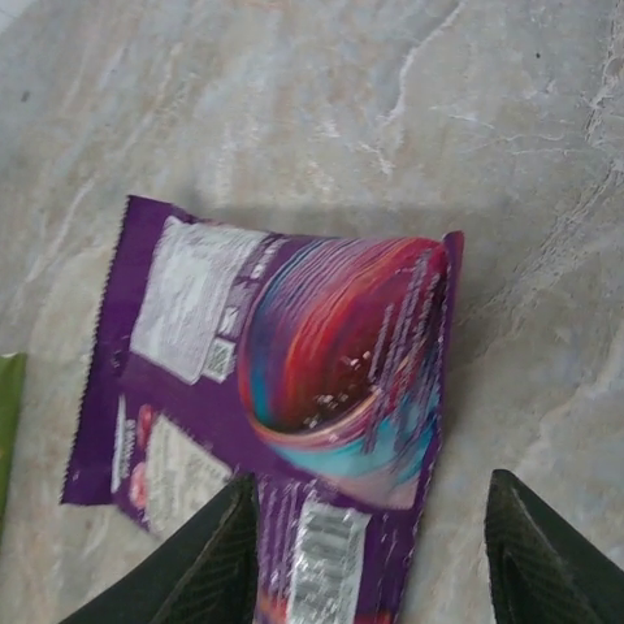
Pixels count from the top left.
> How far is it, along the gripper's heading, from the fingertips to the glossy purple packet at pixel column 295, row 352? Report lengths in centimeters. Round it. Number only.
5
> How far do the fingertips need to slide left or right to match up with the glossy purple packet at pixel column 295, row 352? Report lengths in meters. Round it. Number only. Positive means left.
+0.02
